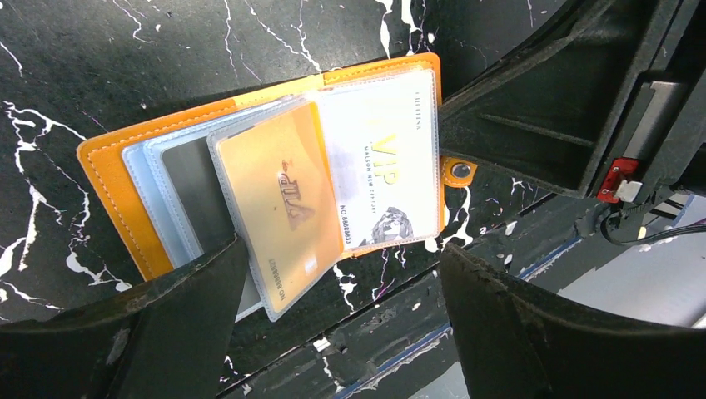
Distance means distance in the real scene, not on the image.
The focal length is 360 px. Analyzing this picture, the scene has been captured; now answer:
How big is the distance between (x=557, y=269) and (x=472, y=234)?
5.19 inches

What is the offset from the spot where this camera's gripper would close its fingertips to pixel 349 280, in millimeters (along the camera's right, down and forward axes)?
(4, 30, 73)

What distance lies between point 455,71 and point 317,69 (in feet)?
0.263

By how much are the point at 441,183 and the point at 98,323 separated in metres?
0.166

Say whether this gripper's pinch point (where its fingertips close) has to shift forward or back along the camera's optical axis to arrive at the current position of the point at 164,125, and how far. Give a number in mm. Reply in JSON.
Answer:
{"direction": "back", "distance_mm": 18}

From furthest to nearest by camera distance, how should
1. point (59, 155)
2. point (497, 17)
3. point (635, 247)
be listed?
point (635, 247) > point (497, 17) > point (59, 155)

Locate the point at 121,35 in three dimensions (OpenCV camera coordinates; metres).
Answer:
(-0.080, -0.060, 0.126)

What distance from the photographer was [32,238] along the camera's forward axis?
139 mm

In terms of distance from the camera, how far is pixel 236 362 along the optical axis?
21.0 cm

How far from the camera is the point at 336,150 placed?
173mm

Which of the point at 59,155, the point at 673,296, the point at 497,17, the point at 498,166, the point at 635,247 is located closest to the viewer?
the point at 59,155

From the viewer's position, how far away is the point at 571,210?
30.6cm

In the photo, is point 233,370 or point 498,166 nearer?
point 498,166

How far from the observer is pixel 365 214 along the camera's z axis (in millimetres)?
193

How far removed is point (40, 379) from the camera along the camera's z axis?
2.08 inches

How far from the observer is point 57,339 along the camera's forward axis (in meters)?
0.052

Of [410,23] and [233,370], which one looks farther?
[233,370]

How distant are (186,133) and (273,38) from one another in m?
0.054

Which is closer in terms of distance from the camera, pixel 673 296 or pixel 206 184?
pixel 206 184

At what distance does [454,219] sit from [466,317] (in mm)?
134

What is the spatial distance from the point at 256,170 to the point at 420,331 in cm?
20.3

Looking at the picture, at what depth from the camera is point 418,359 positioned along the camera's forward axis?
0.953 feet

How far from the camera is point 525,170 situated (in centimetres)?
16.1

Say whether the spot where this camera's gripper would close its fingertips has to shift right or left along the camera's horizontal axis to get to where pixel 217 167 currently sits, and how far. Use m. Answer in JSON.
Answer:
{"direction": "left", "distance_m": 0.045}

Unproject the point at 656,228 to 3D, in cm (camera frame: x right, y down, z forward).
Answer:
(33.5, 2.7, 38.4)

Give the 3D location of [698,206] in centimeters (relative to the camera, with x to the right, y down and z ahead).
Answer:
(40.6, 0.4, 40.9)

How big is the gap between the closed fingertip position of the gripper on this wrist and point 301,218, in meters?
0.027
